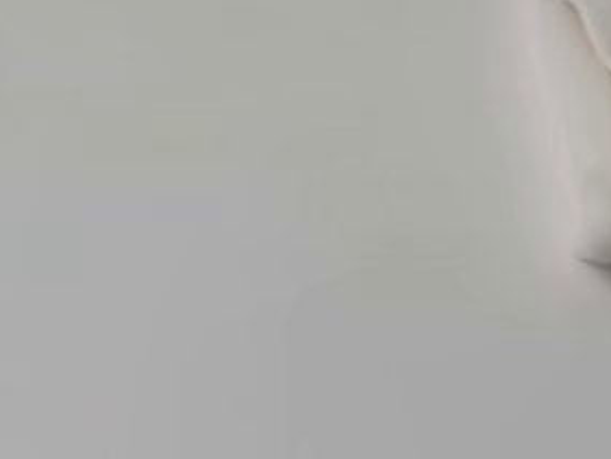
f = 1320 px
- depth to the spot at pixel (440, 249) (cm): 46.8
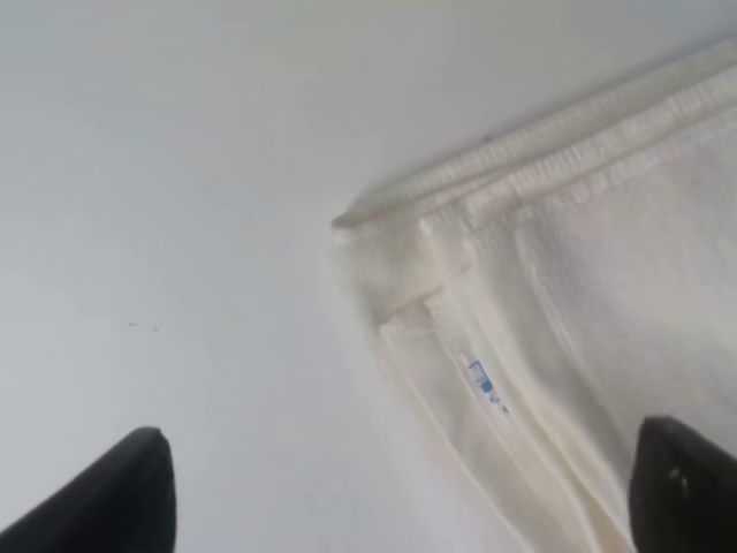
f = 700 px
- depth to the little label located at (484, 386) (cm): 25.8
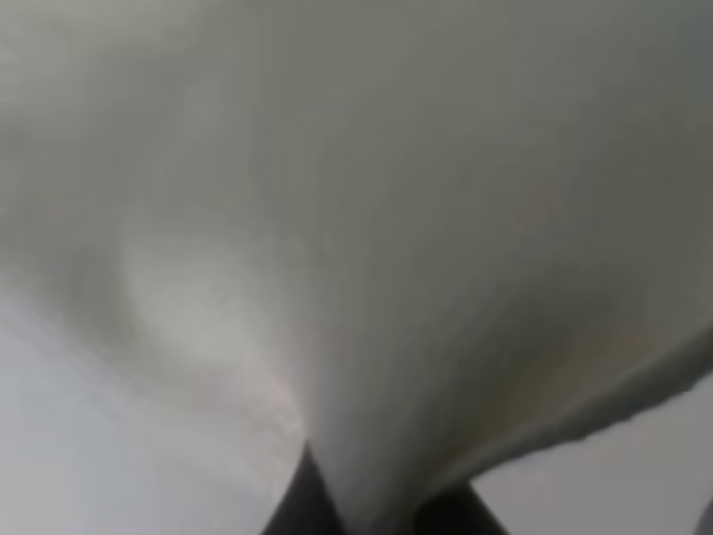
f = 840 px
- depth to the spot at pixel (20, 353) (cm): 21.0
